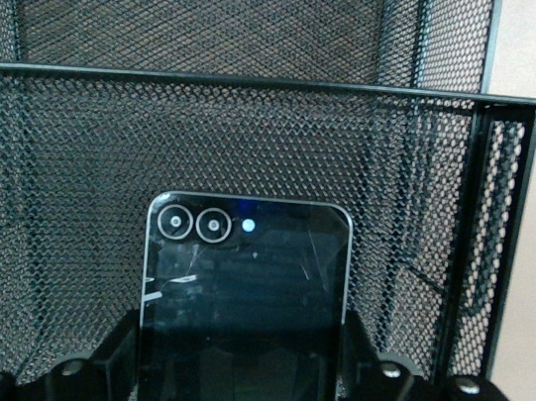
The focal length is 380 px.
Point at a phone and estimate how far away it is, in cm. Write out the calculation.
Position in the image: (245, 273)
Edge pixels: (140, 302), (344, 317)
Apparent span = sqrt((344 - 140)^2 + (317 - 302)^2) = 205 px
Physical span: about 7.6 cm
Depth = focal length * physical span / apparent span = 380 * 7.6 / 205 = 14.1 cm
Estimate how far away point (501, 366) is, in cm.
32.7
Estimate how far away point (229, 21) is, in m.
0.25
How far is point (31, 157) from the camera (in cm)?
24.6
